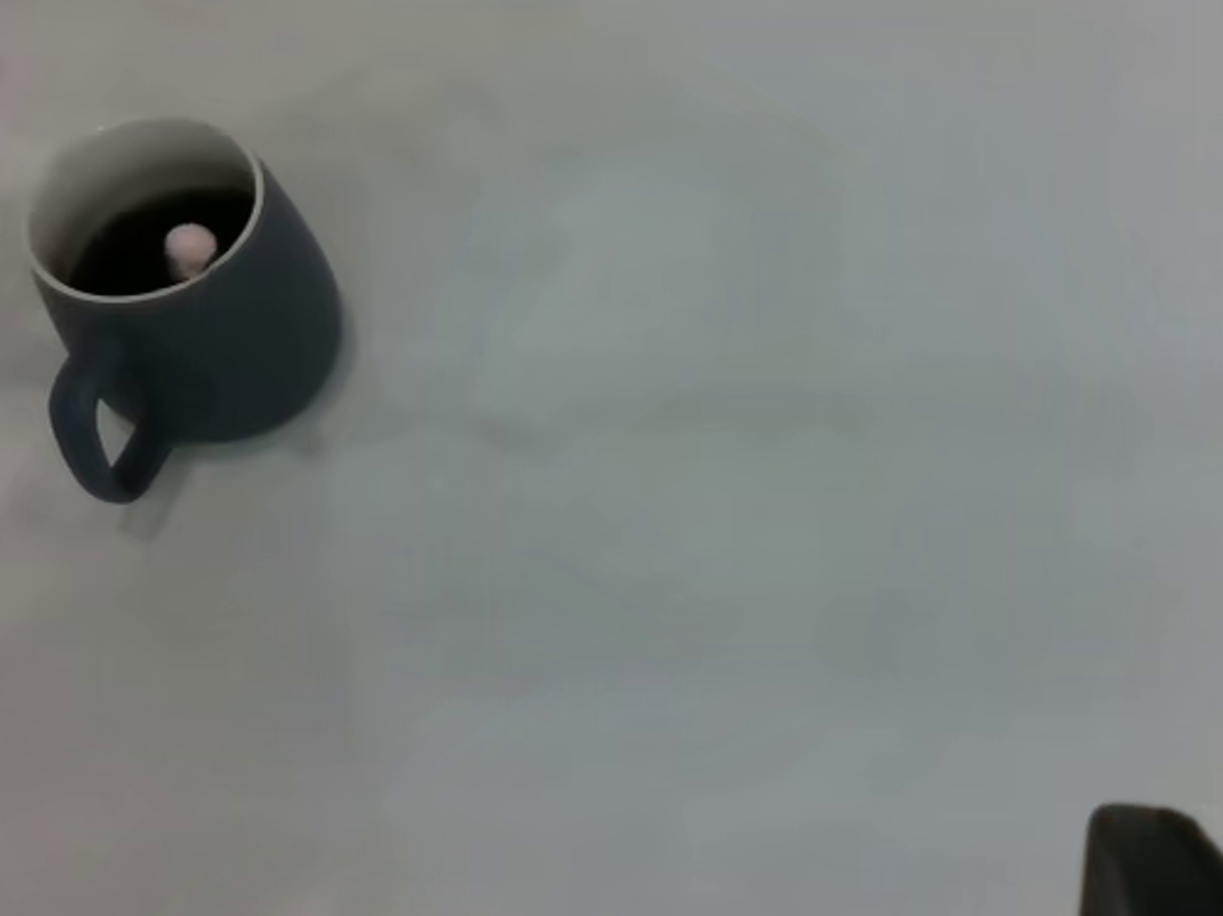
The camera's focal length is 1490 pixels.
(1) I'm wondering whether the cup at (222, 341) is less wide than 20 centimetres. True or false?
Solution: true
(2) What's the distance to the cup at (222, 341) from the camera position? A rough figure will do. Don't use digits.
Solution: fifty-one centimetres
